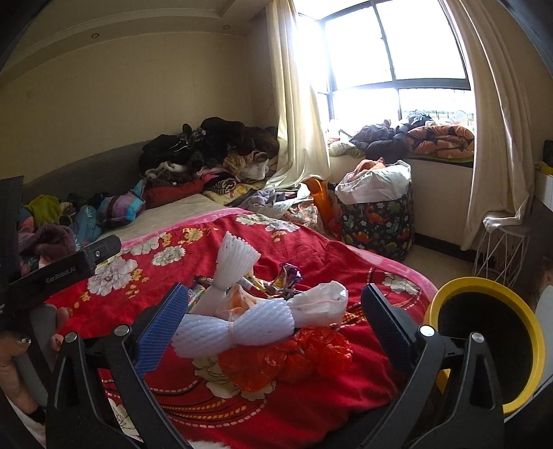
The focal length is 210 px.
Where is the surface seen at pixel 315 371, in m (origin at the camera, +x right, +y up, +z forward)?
(0.044, -0.158, 0.190)

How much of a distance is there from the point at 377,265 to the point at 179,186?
1.553 meters

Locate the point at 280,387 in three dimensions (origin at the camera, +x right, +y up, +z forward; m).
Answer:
(0.006, -0.173, 0.181)

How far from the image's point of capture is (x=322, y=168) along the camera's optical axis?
1.765 metres

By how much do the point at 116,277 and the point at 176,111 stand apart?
2.244m

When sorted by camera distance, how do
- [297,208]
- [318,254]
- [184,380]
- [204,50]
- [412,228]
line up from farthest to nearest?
[204,50] → [297,208] → [412,228] → [318,254] → [184,380]

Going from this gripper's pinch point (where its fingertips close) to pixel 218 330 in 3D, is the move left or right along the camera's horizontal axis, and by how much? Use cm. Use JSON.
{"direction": "left", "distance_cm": 6.2}

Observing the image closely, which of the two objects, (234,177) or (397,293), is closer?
(397,293)

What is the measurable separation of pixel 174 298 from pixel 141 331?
0.029 meters

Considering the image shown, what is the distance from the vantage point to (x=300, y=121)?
5.503 feet

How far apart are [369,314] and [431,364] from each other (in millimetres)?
51

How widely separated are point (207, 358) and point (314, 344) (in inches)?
5.39

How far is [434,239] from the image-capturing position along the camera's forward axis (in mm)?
1207

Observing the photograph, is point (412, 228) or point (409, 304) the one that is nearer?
point (409, 304)

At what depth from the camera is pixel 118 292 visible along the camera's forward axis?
0.369 m

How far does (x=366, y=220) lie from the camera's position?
117.3cm

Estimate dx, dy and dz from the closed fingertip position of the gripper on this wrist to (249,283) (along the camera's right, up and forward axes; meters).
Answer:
(-0.039, -0.048, 0.180)

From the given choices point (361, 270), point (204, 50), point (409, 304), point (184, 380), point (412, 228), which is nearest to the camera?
point (184, 380)

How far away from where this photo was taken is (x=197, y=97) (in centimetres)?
207.5

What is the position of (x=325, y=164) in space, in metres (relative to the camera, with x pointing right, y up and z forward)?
(0.433, 0.536, 1.735)

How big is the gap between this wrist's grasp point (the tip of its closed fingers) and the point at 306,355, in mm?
124

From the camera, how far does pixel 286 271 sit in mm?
362

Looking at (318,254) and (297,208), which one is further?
(297,208)

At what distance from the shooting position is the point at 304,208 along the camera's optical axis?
1554 millimetres

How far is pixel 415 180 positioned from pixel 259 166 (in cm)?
127.4

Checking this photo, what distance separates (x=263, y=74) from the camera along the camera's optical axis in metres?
2.119

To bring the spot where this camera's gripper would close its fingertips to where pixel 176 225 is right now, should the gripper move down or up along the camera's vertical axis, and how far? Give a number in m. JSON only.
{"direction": "up", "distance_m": 0.042}
